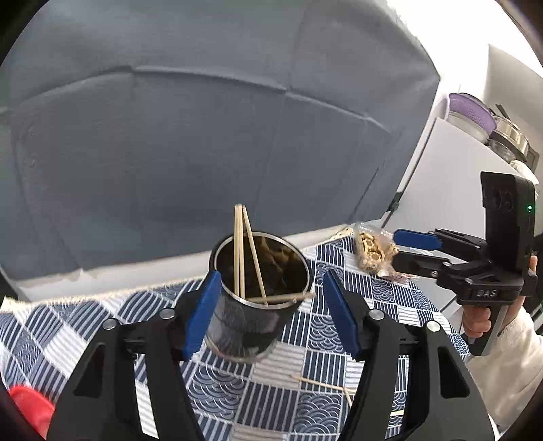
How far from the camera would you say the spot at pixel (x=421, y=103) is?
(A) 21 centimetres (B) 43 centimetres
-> B
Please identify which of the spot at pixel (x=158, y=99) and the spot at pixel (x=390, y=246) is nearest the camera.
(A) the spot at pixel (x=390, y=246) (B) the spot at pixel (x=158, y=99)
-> B
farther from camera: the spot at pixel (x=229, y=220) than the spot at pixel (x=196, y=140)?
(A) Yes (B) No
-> A
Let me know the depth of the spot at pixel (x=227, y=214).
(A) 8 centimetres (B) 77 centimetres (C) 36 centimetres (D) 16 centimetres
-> C
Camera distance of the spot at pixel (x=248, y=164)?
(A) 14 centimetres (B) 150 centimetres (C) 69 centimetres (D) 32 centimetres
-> D
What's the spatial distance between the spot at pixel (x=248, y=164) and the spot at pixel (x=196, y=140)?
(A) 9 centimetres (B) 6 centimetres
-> A
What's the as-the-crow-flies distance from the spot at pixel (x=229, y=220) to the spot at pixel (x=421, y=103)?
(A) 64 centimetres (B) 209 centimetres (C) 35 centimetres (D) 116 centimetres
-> A
